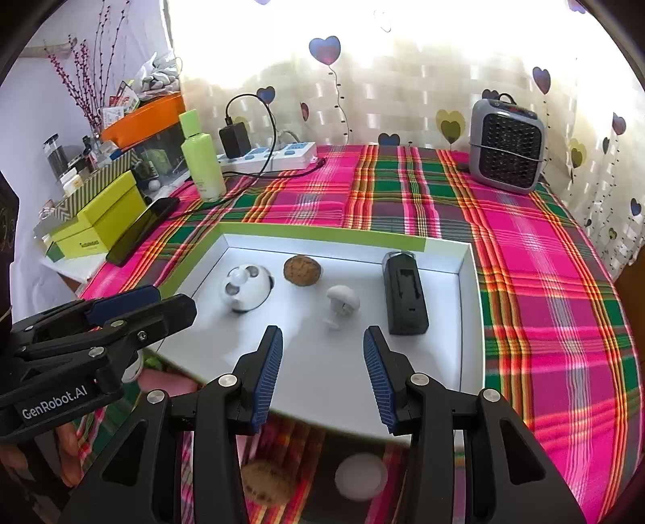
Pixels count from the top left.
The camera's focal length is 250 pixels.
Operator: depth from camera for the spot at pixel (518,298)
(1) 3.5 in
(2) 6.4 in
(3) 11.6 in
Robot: (2) 6.4 in
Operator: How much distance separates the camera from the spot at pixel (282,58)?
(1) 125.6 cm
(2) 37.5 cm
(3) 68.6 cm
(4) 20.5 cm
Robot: (2) 37.5 cm
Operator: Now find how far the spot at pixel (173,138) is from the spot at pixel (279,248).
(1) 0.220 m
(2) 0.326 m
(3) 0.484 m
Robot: (3) 0.484 m
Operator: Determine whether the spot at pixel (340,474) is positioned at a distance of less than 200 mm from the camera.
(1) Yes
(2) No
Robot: (1) Yes
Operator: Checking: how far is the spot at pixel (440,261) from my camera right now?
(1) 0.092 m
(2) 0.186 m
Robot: (2) 0.186 m
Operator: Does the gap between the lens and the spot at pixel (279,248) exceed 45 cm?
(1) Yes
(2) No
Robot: (2) No
